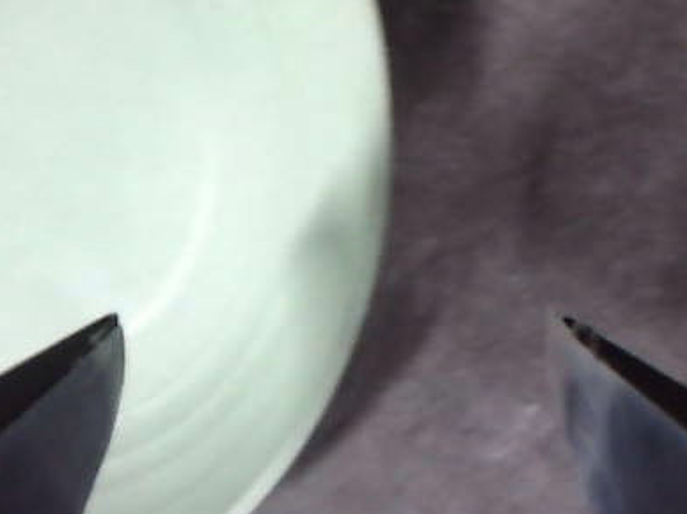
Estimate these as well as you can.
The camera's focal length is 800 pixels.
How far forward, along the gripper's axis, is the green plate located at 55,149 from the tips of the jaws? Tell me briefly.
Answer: Approximately 0.060 metres.
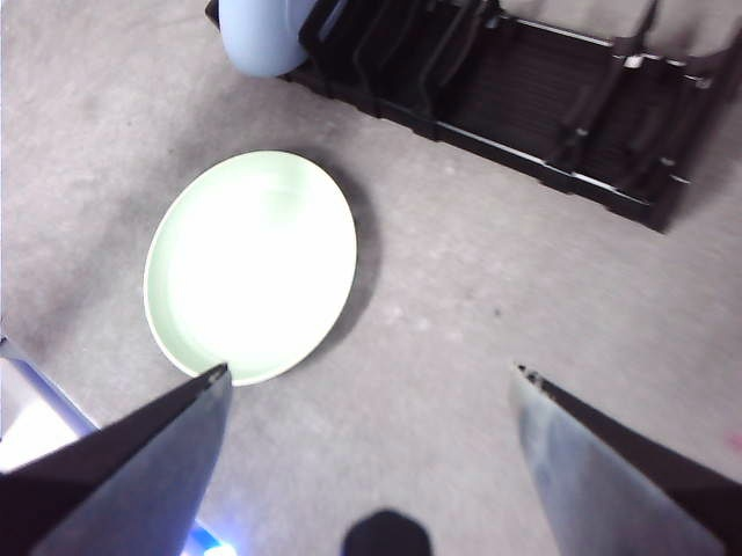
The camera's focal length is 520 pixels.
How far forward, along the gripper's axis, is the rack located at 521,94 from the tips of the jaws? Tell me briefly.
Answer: Approximately 0.316 metres.
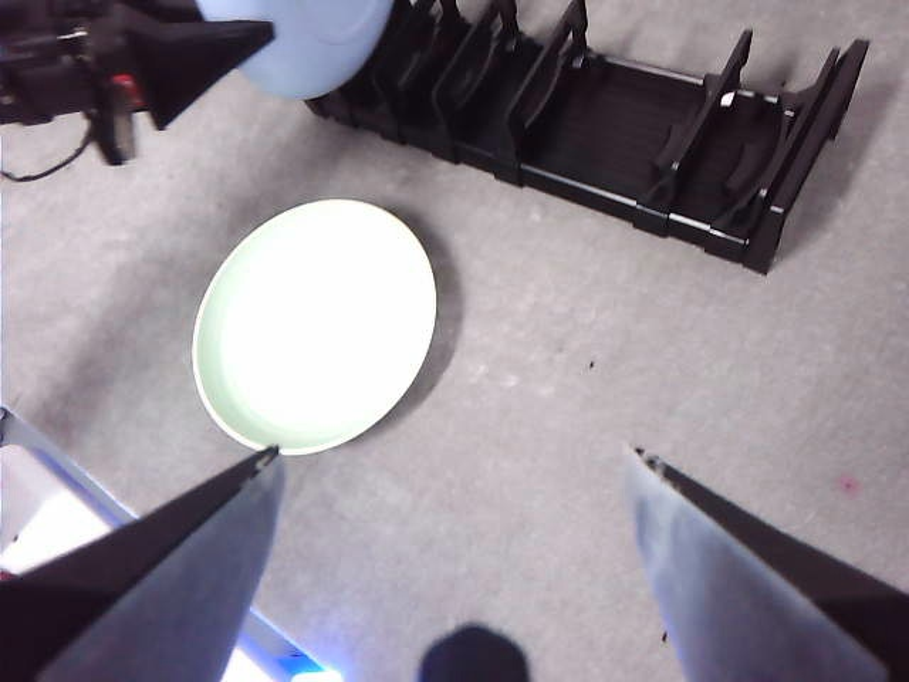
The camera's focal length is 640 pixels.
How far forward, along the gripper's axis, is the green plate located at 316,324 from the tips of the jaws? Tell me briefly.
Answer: Approximately 0.355 metres.
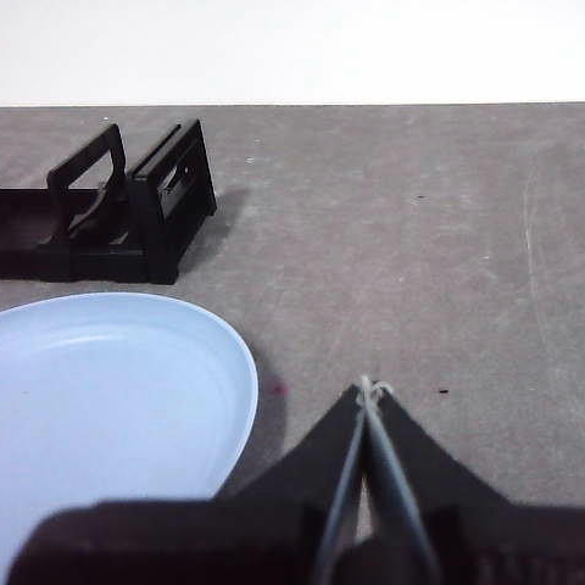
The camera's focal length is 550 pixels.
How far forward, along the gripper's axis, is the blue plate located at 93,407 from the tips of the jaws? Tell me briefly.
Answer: Approximately 0.128 metres.
